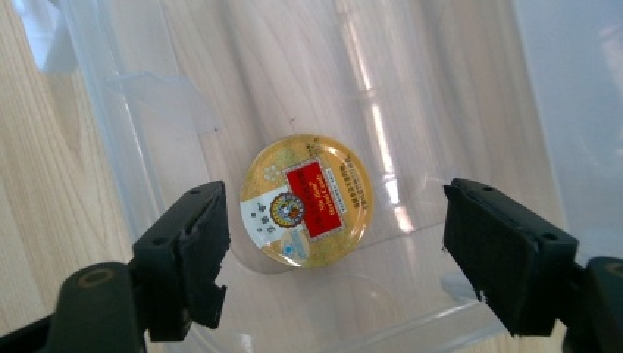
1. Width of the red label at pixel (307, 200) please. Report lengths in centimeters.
Just about 1.5cm.
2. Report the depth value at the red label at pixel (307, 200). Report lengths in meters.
Estimated at 0.163m.
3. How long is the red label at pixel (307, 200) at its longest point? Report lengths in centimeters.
Somewhere around 3.5cm.
